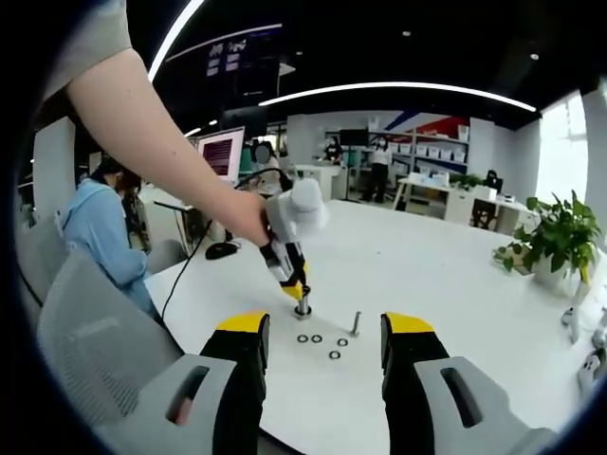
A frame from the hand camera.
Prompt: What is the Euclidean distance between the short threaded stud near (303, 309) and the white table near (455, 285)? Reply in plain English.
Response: Just about 0.420m.

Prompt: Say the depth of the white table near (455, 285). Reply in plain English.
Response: Around 0.447m.

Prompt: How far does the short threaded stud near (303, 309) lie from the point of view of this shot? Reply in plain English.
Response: I'd estimate 0.365m.

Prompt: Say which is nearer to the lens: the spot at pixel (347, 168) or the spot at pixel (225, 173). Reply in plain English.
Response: The spot at pixel (225, 173) is the nearer one.

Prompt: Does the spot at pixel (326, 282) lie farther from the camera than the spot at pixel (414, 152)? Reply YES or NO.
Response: NO

